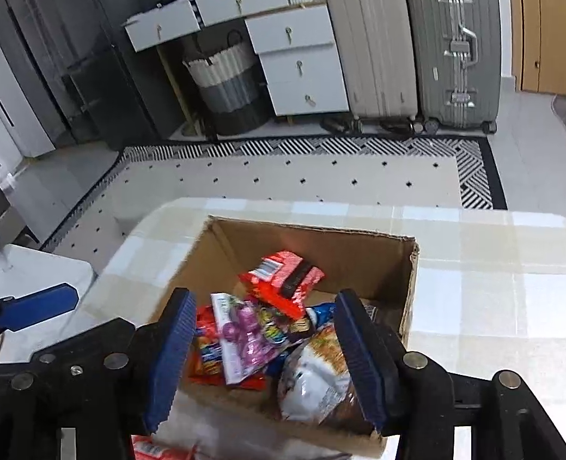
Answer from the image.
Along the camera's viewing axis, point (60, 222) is 165.2 centimeters out.
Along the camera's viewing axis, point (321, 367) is 20.9 centimeters out.
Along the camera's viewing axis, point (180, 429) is 27.5 centimeters out.
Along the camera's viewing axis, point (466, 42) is 98.1 centimeters out.
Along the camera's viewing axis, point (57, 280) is 63.8 centimeters out.
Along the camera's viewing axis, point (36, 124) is 229.3 centimeters out.
